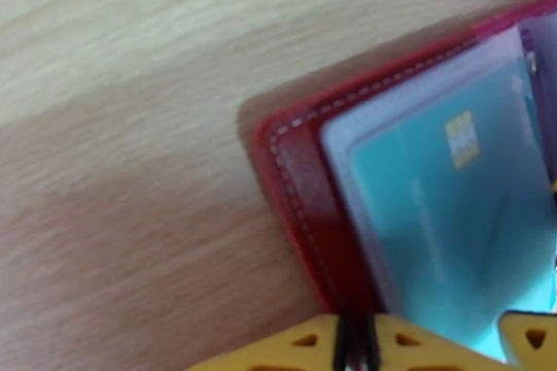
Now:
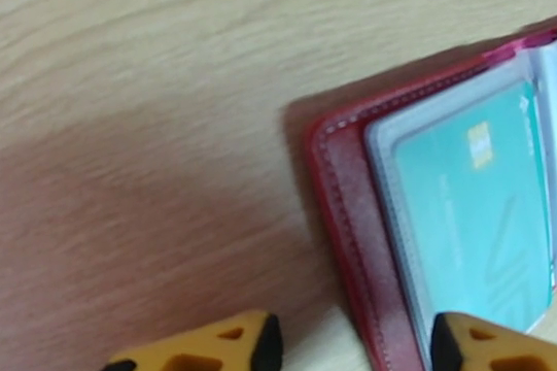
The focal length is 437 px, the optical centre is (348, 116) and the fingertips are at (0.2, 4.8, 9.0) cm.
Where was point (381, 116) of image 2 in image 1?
[339, 113]
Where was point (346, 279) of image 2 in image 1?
[315, 290]
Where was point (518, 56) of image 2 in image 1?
[517, 26]
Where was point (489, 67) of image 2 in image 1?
[480, 42]
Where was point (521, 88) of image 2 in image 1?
[514, 67]
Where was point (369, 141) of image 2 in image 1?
[323, 144]
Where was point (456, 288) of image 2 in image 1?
[439, 302]
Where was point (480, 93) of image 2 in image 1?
[468, 73]
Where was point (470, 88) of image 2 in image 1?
[451, 70]
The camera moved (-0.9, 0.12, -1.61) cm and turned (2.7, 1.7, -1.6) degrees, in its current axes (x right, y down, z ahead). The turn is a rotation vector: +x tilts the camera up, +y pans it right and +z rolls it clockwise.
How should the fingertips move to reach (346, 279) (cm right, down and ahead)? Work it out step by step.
Same point in image 1: (315, 290)
Lens distortion: small
Corrected for the turn = (315, 290) rotated by (-2.7, -1.7, 1.6) degrees = (296, 314)
Disparity in x = 296 - 346 = -50 px
Pixels from centre = 296 - 348 = -52 px
Depth = (focal length × move right - pixels from centre × move ahead) / disparity = (437 × (-0.9) - (-52) × (-1.61)) / (-50) = (-393.3 - 83.72) / (-50) = -477.02 / (-50) = 9.5 cm
Right of the camera ≈ -0.1 cm
Down from the camera ≈ 3.8 cm
Offset = (right, down, depth) - fingertips = (-0.1, 3.8, 9.5) - (0.2, 4.8, 9.0) = (-0.3, -1.0, 0.5) cm
Is that point where the fingertips would close? maybe
